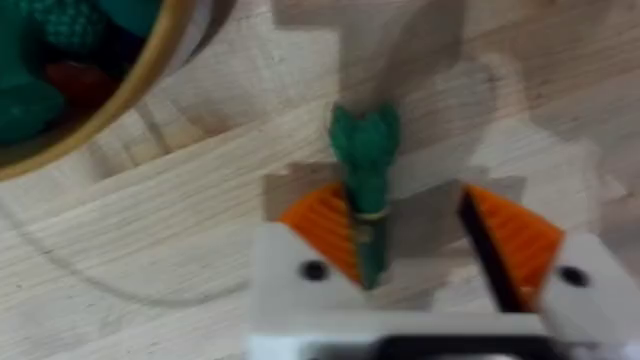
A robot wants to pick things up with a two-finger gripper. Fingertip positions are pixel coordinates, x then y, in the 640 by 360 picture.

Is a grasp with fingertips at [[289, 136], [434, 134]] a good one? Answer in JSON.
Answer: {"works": true}

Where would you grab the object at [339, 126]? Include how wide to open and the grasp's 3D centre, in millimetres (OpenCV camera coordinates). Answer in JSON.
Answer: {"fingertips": [[323, 189], [403, 186]], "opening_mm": 43, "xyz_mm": [25, 2, 192]}

